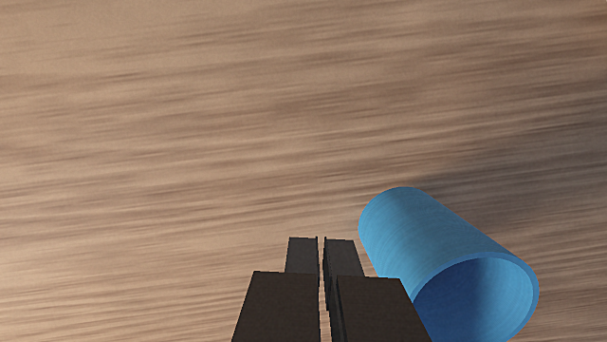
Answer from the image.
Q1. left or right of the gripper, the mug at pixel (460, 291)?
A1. Right.

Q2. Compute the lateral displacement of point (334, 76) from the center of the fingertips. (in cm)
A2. 1 centimetre to the right.

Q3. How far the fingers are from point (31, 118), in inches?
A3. 8 inches.

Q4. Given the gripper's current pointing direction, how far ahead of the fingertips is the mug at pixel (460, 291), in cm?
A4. 2 centimetres.

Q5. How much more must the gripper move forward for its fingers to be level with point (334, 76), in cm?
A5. 6 centimetres.

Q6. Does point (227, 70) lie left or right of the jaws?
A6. Left.

